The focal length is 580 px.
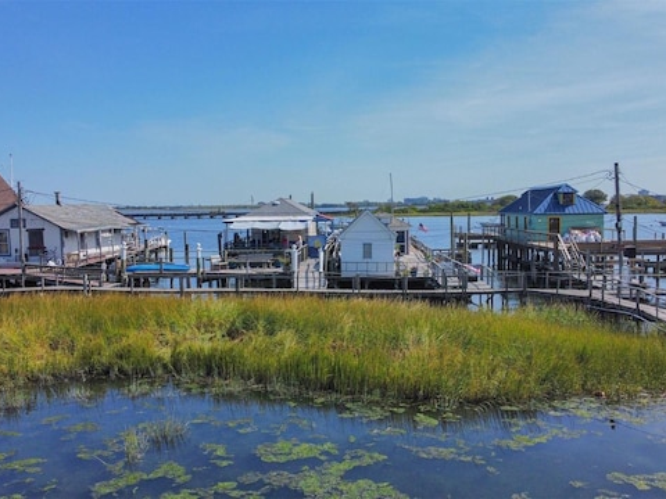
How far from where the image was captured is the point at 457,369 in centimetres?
1210

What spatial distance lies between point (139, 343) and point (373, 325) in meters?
5.92

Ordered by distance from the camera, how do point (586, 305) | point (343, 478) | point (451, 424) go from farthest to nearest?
point (586, 305) > point (451, 424) > point (343, 478)

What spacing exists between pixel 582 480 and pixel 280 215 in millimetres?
31539

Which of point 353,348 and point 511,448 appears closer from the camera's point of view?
point 511,448

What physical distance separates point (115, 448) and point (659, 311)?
55.3ft

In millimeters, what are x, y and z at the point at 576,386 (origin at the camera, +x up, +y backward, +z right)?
(-2895, -12128, 5157)

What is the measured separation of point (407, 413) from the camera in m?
11.1

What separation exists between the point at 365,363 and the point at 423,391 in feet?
4.69

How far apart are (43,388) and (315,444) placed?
6.90 m

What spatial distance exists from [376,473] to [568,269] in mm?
28131

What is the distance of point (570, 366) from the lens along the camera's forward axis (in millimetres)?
12456

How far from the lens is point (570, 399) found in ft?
38.5

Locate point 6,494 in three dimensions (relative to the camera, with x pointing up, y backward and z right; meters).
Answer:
(-3.42, -8.20, -4.56)

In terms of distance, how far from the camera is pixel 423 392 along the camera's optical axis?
11.7 metres

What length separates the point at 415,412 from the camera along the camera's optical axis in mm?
11167

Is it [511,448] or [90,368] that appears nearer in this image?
[511,448]

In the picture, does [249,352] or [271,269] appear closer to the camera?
[249,352]

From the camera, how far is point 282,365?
13.1 meters

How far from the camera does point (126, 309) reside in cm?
1647

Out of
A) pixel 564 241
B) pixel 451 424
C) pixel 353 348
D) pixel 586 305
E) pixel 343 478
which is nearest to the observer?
pixel 343 478

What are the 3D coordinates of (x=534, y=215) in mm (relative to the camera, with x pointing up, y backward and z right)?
(2462, -41658, 14659)

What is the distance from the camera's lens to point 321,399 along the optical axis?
11939 mm
